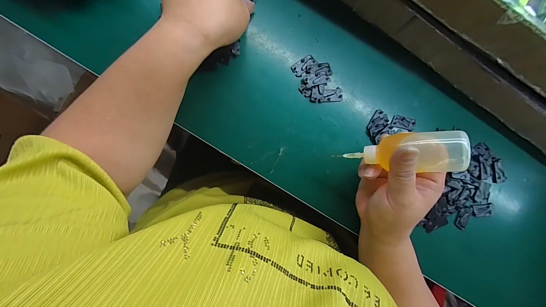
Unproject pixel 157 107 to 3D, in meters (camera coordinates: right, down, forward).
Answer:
(-0.110, -0.044, 0.227)

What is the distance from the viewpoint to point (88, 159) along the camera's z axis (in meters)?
0.206

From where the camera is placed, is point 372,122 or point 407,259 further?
point 372,122

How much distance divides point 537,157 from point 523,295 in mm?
236

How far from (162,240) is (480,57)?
0.394 m

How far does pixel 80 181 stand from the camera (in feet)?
0.635

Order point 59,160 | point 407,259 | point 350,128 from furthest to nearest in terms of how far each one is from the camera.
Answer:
1. point 350,128
2. point 407,259
3. point 59,160

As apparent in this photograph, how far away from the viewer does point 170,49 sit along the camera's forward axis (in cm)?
20.8

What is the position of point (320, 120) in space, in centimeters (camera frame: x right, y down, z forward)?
(6.4, -4.5, 32.2)

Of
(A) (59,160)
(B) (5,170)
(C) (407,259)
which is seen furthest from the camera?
(C) (407,259)

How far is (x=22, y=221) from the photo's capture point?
0.147m

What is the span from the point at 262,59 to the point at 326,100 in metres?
0.101

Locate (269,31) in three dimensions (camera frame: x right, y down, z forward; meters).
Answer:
(-0.004, -0.164, 0.317)

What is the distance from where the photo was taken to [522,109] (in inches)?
12.43

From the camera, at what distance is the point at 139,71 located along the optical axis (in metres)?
0.211

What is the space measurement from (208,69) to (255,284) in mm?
250

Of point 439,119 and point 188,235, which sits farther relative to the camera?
point 439,119

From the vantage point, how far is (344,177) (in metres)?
0.324

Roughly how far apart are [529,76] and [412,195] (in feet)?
0.722

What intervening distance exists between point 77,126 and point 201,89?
136mm

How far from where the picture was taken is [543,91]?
288 mm

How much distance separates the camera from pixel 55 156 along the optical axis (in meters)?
0.192

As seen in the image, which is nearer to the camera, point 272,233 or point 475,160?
point 272,233
